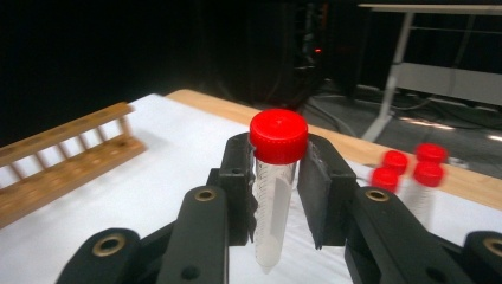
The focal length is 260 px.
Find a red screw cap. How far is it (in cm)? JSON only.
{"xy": [429, 152], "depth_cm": 20.6}
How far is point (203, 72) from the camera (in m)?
1.653
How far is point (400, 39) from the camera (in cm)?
136.1
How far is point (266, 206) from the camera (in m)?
0.099
